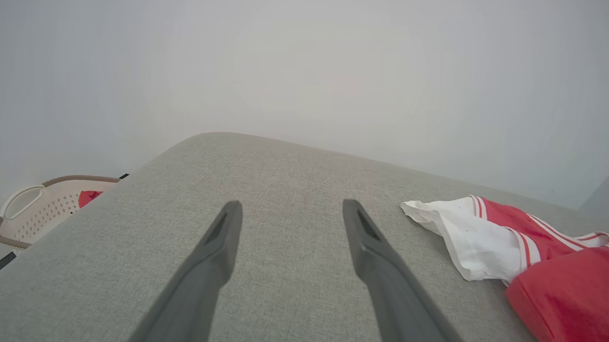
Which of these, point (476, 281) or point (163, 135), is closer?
point (476, 281)

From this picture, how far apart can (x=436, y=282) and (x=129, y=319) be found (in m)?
0.267

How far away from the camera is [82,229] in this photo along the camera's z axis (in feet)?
0.828

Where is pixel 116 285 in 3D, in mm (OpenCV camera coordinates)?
(-162, 99, 211)

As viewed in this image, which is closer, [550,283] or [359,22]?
[550,283]

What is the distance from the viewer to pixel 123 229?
0.257 m

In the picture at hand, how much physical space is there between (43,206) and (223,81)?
0.522m

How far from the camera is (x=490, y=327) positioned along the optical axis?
0.216 meters

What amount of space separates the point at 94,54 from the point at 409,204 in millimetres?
772

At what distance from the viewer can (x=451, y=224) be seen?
0.877 feet

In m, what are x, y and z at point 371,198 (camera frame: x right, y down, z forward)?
(0.087, 0.037, 0.340)

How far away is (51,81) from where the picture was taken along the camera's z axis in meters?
0.558

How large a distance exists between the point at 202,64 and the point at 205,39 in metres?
0.057

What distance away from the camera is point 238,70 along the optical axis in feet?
1.912

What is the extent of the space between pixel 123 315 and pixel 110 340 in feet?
0.059

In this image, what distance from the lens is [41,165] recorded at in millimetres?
561

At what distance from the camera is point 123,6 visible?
532 mm

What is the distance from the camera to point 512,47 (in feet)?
1.632

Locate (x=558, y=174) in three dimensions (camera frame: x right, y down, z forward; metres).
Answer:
(0.629, 0.008, 0.626)

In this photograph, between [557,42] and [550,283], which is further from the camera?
[557,42]

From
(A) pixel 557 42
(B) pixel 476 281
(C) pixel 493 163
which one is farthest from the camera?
(C) pixel 493 163

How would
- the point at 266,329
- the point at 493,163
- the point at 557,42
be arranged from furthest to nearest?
the point at 493,163, the point at 557,42, the point at 266,329

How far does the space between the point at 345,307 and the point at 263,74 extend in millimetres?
514
